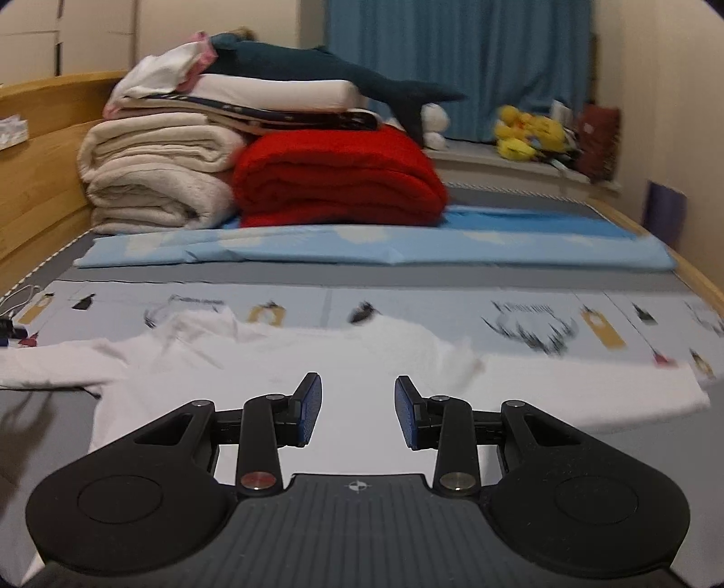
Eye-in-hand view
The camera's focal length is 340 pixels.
- Which of these is closer to the viewer: the point at <593, 156> or the light blue sheet near <362, 247>?
= light blue sheet near <362, 247>
- Is the small white long-sleeved shirt near <353, 362> at a shallower depth than the red blanket near <335, 181>? (yes/no)
= Yes.
- Let me know the depth of the point at <336, 438>. Report lengths in cm. Just the number.
= 35.0
- Tell me the distance from the viewpoint to the point at <169, 165>. Report lengths in cm. Just the number.
= 78.0
- Does the point at <191, 97> lie farther from the camera than the point at <387, 67>? (yes/no)
= No.
- farther from camera: the point at <183, 143> or the point at <607, 212>?
= point at <607, 212>
- need distance the small white long-sleeved shirt near <353, 362> to the point at <387, 67>
Report lengths in cm. Just the number.
= 180.6
